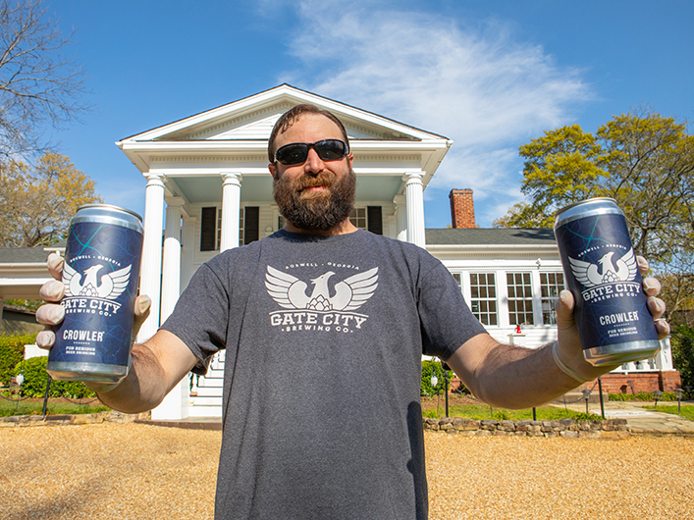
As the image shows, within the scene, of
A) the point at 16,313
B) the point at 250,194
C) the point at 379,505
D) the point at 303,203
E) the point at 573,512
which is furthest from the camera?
the point at 16,313

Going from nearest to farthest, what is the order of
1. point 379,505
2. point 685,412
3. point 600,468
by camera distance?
point 379,505 → point 600,468 → point 685,412

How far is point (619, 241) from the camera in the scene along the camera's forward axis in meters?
1.34

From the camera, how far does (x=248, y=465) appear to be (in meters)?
1.54

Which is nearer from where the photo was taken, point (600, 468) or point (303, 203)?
point (303, 203)

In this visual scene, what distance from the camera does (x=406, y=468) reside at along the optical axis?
63.2 inches

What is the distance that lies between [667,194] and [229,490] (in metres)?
23.5

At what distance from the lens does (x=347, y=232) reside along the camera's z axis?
210 centimetres

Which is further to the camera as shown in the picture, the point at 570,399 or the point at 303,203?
the point at 570,399

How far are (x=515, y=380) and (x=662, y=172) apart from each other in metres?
24.7

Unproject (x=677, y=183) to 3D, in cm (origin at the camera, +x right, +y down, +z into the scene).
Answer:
(1352, -312, 1998)

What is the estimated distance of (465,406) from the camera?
1283cm

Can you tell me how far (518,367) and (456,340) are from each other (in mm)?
319

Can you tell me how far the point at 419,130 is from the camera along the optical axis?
14071mm

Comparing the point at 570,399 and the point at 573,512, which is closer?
the point at 573,512

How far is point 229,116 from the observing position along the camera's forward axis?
14.6 metres

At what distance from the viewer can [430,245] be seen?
17.4 m

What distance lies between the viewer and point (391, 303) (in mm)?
1775

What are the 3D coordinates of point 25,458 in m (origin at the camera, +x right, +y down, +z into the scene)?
(-5.19, 3.20, 7.49)

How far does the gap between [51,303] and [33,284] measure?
64.6ft

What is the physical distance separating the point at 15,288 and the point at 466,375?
80.5 ft

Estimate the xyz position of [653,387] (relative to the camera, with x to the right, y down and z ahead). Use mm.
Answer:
(9853, 4094, 15700)

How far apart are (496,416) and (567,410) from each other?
2145mm
